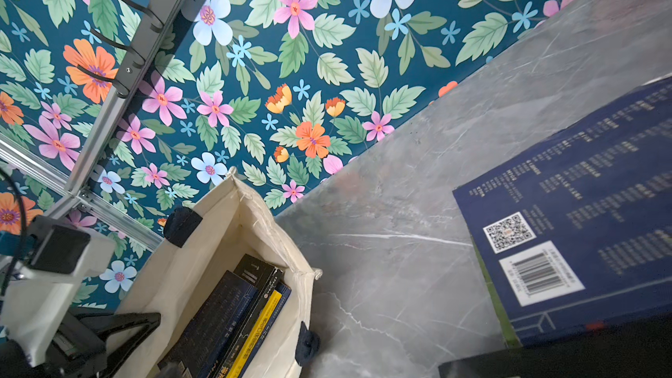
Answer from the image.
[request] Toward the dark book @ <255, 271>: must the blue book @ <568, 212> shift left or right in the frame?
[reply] left
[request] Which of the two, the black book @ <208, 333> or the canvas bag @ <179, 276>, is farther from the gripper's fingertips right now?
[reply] the black book
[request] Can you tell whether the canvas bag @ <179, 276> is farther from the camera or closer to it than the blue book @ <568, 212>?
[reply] farther
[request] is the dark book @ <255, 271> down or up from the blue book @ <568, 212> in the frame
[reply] down
